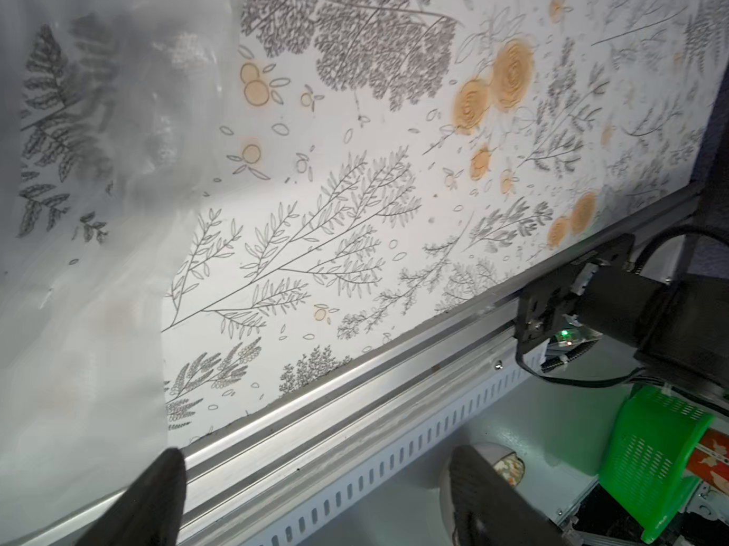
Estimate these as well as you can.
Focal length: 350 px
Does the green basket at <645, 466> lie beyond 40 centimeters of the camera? Yes.
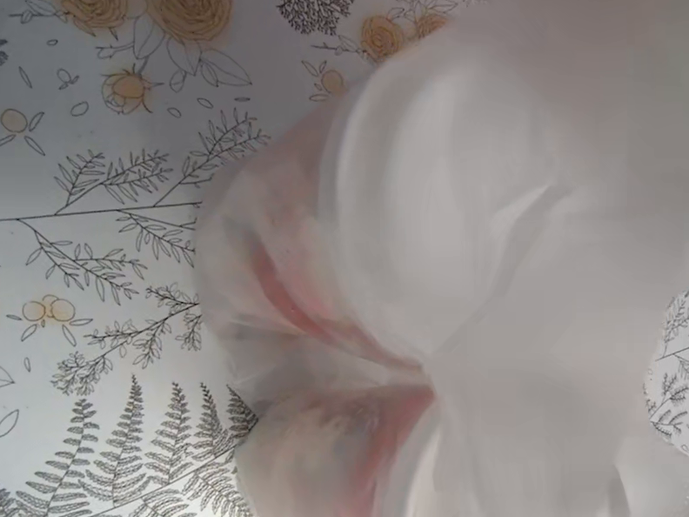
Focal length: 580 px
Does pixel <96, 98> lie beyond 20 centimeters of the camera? Yes.
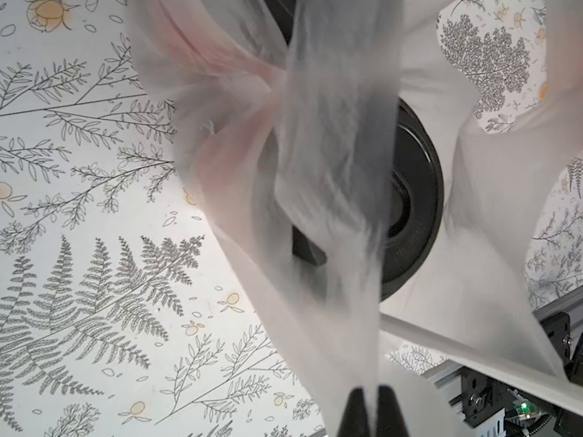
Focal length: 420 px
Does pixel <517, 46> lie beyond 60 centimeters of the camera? No.
